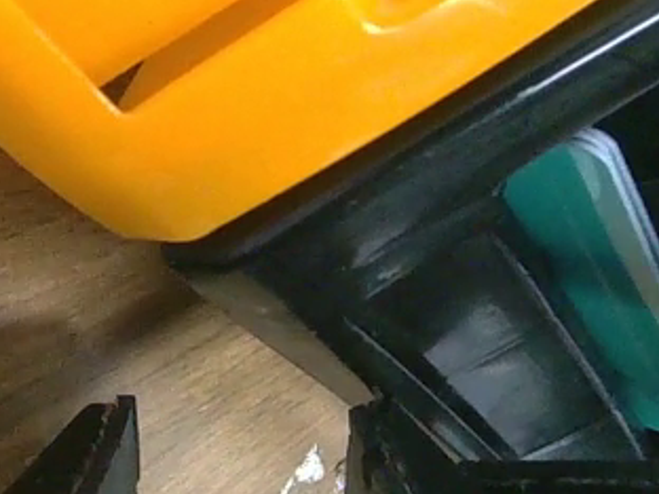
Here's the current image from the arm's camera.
Taking depth into account, point [415, 104] and point [281, 89] are one centimetre apart.
Measured from the camera, point [227, 444] is twelve centimetres away.
In camera coordinates, point [611, 302] has a depth of ten centimetres.
Point [227, 444] lies at a distance from point [577, 176] of about seven centimetres.
